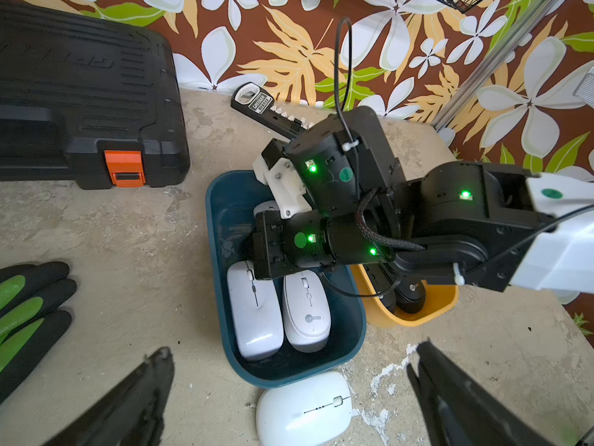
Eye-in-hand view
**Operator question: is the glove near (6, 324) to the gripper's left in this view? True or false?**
True.

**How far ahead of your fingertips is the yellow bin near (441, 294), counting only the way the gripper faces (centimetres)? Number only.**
23.3

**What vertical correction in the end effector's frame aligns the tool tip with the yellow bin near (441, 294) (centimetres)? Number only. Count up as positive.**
-18.5

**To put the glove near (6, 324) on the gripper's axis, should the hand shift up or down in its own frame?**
down

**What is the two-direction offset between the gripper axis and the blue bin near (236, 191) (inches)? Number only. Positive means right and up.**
[-3.5, -1.5]

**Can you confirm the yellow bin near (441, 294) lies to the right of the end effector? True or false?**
True.

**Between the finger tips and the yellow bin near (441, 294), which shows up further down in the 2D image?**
The finger tips.

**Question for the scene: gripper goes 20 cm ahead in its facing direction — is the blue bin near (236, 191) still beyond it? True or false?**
True.

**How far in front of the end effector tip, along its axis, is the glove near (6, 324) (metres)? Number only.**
0.092

